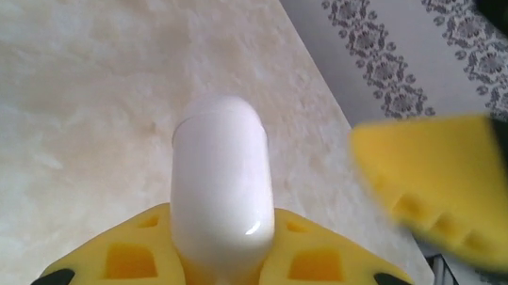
How wide do my fingers need to spread to hold the white charging case in centimetres?
Answer:
roughly 2.0 centimetres
Check the length of the white charging case. In centimetres, please.
Answer:
roughly 3.6 centimetres
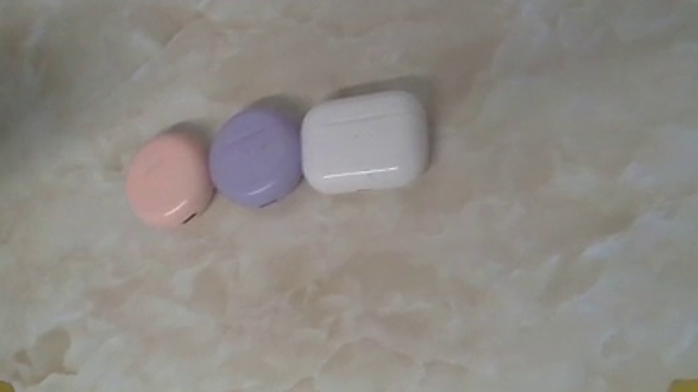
How wide do my fingers need to spread to hold the pink case located at (x=168, y=178) in centimetres?
Answer:
roughly 4.5 centimetres
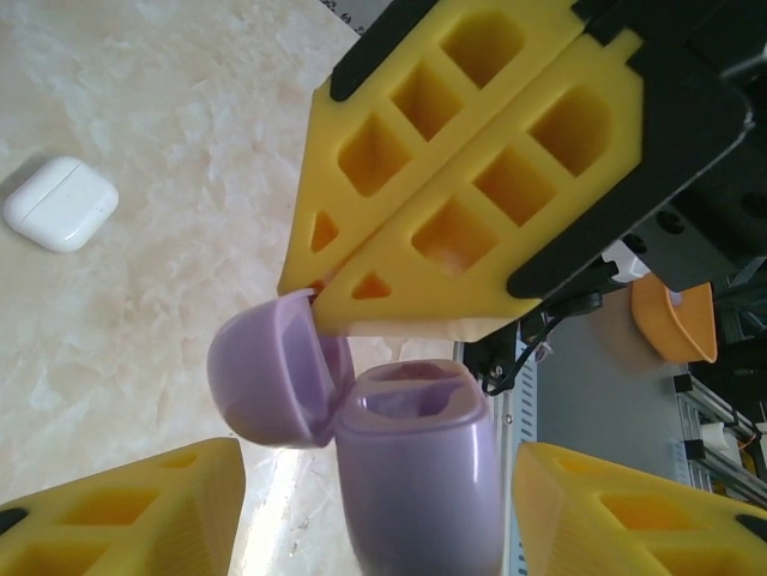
How wide do my fingers need to spread to hold the white rounded-square case in centimetres?
Answer:
roughly 5.8 centimetres
